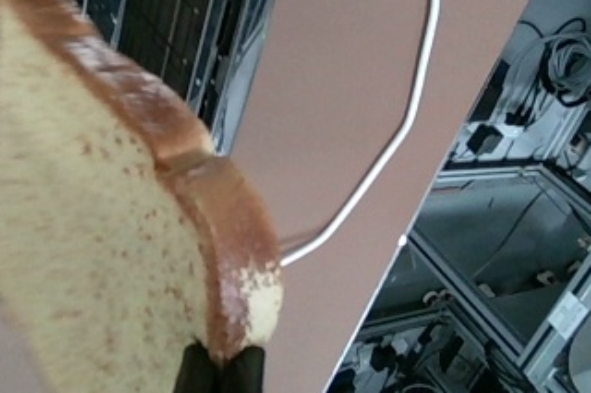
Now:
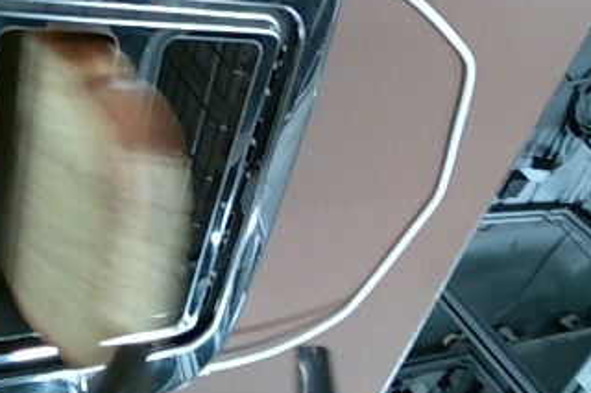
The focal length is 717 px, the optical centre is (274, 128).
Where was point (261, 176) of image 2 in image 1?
[231, 61]
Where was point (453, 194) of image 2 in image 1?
[420, 129]
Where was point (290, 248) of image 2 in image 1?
[267, 173]
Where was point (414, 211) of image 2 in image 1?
[385, 139]
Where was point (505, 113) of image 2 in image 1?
[469, 43]
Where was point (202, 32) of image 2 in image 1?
out of view
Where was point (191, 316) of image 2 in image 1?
hidden
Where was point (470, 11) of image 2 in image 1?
out of view
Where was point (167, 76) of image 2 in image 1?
out of view
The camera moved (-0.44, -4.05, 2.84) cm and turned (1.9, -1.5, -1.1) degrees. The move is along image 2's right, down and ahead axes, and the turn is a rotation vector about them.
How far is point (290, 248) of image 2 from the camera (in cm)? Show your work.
In image 1: (267, 173)
Lens distortion: small
With the camera's turn undone = (267, 173) rotated by (-1.9, 1.5, 1.1) degrees = (285, 197)
Shift in y = 197 - 248 = -51 px
Pixels from centre = 197 - 128 = 69 px
Depth = (focal length · move down - pixels from centre · move ahead) / shift = (717 · (-4.05) - 69 · 2.84) / (-51) = (-2903.85 - 195.96) / (-51) = -3099.81 / (-51) = 60.8 cm
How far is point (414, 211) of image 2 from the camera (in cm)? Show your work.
In image 1: (385, 139)
Lens distortion: small
With the camera's turn undone = (385, 139) rotated by (-1.9, 1.5, 1.1) degrees = (404, 165)
Shift in y = 165 - 211 = -46 px
Pixels from centre = 165 - 128 = 37 px
Depth = (focal length · move down - pixels from centre · move ahead) / shift = (717 · (-4.05) - 37 · 2.84) / (-46) = (-2903.85 - 105.08) / (-46) = -3008.93 / (-46) = 65.4 cm
